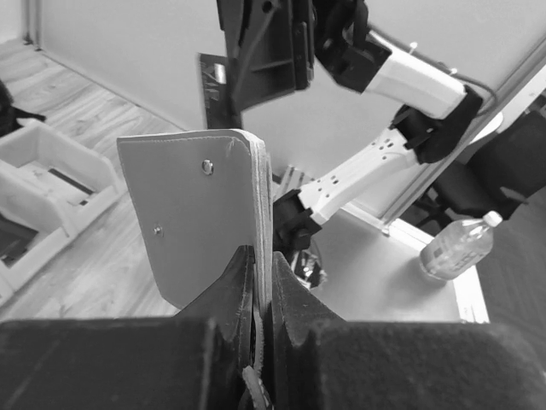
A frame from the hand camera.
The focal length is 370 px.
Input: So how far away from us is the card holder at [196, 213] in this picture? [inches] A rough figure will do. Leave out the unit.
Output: 7
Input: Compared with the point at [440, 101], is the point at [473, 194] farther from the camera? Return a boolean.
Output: true
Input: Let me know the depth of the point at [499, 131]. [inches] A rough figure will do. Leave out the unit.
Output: 104
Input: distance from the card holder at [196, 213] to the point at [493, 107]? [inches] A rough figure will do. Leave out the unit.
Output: 31
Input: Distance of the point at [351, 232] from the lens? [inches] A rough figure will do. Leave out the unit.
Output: 35
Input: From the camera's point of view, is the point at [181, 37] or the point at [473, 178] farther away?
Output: point at [473, 178]
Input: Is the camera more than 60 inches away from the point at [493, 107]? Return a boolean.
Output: false
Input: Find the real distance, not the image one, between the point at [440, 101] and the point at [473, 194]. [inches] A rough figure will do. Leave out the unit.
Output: 81
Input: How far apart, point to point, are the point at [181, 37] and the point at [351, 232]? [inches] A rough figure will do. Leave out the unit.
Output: 24
